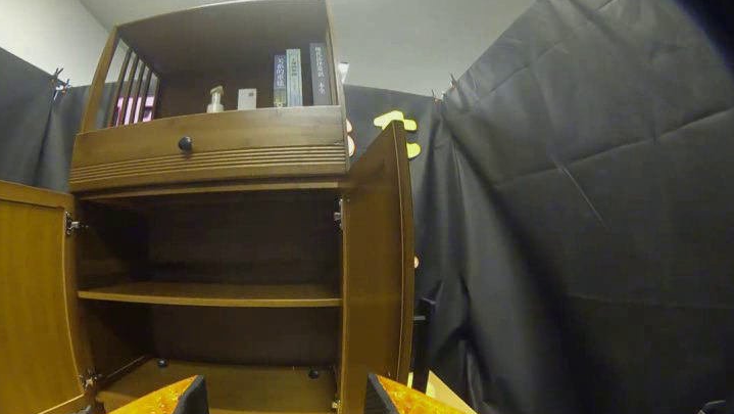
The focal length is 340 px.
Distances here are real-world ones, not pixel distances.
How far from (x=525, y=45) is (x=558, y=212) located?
0.610 metres

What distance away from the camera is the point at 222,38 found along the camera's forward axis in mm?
738

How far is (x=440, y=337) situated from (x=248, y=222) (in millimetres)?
905

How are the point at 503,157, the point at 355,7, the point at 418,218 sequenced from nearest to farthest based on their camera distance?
the point at 503,157 → the point at 418,218 → the point at 355,7

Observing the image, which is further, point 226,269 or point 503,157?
point 503,157

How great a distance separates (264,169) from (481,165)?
2.939 feet

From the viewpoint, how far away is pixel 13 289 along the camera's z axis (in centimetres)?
25.7

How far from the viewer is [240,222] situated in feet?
2.763

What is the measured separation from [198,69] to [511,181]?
3.485 feet

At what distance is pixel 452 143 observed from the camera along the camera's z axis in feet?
4.586

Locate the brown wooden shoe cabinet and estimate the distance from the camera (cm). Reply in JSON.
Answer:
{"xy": [213, 158], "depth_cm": 50.6}

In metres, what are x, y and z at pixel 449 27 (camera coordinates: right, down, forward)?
(0.659, -1.409, 1.926)

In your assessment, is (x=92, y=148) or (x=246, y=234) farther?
(x=246, y=234)

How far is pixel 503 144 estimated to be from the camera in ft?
3.404

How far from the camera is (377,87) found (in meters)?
1.632

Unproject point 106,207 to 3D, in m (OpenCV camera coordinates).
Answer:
(-0.562, -0.016, 0.555)

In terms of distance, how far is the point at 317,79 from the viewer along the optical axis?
0.702 m

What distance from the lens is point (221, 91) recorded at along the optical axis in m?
0.768
